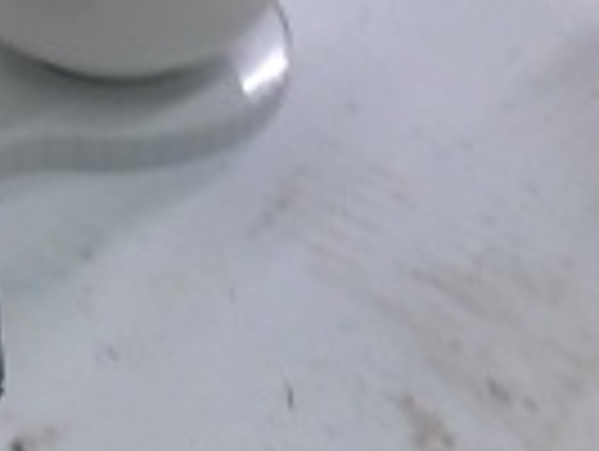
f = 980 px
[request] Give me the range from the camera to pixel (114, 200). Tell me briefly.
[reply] Pixel (114, 200) appears at a camera distance of 33.6 centimeters.
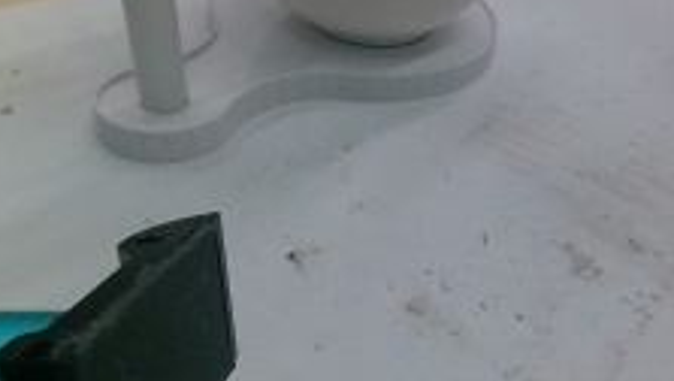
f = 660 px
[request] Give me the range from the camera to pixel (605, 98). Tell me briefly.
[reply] Pixel (605, 98) appears at a camera distance of 36.8 centimeters.
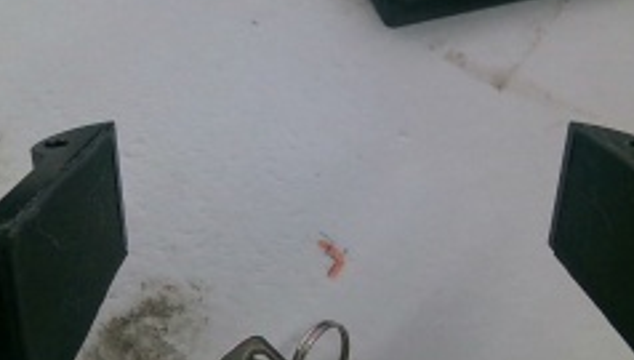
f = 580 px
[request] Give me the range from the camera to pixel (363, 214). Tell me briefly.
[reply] Pixel (363, 214) appears at a camera distance of 17.0 centimeters.
